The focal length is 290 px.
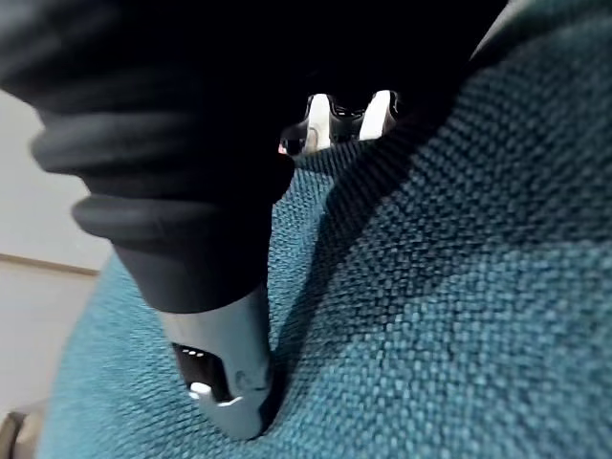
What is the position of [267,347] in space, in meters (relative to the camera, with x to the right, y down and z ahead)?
(-0.008, 0.027, 0.072)

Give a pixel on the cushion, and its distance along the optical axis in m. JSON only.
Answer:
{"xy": [431, 315], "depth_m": 0.060}

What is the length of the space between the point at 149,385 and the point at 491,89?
13.7 centimetres

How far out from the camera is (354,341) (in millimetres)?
68

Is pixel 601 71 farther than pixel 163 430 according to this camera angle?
No

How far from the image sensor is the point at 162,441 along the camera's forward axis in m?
0.087

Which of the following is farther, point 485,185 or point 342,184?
point 342,184

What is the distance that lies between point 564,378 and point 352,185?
0.207 ft

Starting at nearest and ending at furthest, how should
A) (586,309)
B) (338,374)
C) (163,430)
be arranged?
(586,309) < (338,374) < (163,430)

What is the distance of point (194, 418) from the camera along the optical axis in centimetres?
8.8

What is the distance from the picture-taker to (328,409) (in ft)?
0.212

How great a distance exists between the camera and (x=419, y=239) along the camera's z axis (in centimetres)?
6.8

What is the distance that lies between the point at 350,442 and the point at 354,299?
0.030 m

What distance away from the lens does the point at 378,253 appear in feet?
0.240

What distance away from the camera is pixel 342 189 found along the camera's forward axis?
9.0cm

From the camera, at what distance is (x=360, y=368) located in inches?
2.51

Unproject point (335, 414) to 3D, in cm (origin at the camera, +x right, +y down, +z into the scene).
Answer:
(0.8, 3.8, 6.3)

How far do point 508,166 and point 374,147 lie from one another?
37mm
